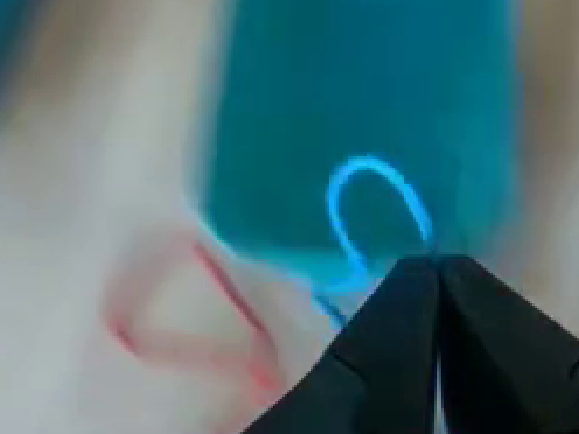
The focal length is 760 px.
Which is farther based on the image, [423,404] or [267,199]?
[267,199]

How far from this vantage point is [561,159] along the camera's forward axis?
286 millimetres

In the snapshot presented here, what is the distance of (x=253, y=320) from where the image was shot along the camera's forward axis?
29.4 centimetres

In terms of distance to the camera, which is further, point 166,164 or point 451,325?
point 166,164

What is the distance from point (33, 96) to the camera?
1.143 feet

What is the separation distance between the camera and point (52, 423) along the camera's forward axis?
299mm

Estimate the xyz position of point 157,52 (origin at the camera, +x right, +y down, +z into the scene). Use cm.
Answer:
(-5.8, -7.4, 34.2)

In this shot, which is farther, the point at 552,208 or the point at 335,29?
the point at 335,29

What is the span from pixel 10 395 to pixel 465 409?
0.258m

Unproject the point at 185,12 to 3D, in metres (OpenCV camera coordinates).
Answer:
(-0.047, -0.094, 0.346)

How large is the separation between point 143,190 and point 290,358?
95mm

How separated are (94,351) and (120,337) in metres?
0.011

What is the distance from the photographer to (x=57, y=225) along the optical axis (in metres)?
0.326

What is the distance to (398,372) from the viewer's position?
0.230ft

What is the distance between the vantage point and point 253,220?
0.888 feet

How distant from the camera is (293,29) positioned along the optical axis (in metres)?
0.312

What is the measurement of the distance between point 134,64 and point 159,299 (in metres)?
0.109

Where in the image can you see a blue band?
[374, 215]
